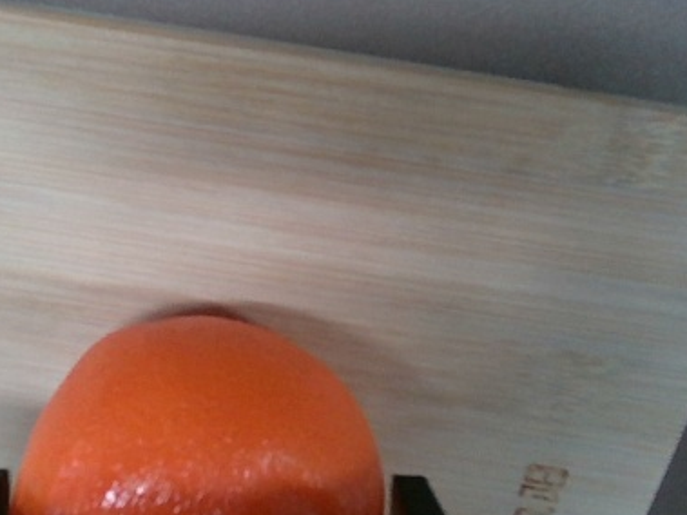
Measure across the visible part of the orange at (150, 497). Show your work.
True span ≈ 6.8 cm
Edges: (13, 497), (383, 497)
Span in pixels = 383 − 13 = 370 px
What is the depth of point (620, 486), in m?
0.17
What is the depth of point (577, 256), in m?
0.15
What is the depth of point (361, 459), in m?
0.13
